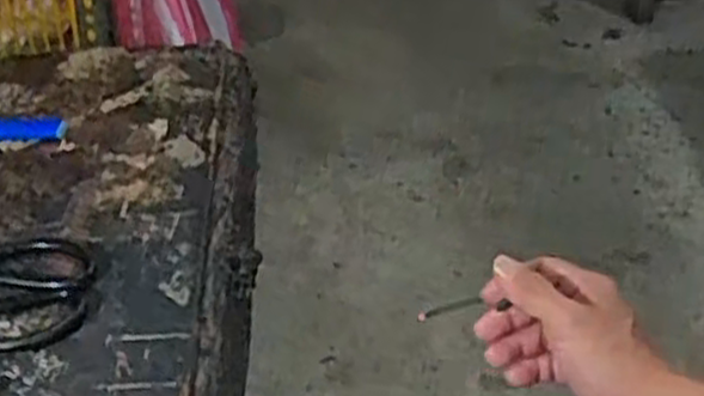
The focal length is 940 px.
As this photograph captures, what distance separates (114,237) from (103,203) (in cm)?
4.7

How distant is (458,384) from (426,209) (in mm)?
466

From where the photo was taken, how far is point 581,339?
55.8 centimetres

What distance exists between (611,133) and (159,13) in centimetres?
129.9

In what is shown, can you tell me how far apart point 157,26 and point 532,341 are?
23.66 inches

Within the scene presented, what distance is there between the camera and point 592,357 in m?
0.555

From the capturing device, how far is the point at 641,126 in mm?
2101

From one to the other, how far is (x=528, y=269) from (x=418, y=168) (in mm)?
1434

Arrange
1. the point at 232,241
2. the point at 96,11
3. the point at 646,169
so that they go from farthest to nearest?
the point at 646,169 > the point at 96,11 > the point at 232,241

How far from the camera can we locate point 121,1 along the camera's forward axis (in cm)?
98.9

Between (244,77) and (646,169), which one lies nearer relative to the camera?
(244,77)

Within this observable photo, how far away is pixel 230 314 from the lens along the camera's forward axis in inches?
26.75

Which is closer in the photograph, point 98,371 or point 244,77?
point 98,371

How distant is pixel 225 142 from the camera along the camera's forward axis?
0.819 m

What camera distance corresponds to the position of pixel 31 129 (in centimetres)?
81.1

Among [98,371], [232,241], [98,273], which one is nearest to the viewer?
[98,371]

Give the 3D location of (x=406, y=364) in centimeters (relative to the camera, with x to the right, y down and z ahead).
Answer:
(9.1, 28.0, 163.2)

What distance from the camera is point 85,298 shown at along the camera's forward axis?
64.6 centimetres

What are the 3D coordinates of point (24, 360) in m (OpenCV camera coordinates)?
(-0.214, 0.107, 0.607)

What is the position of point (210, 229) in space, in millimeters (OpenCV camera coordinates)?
(-109, 24, 724)

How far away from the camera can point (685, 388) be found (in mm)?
533

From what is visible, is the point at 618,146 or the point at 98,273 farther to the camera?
the point at 618,146

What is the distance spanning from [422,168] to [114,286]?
4.615 feet
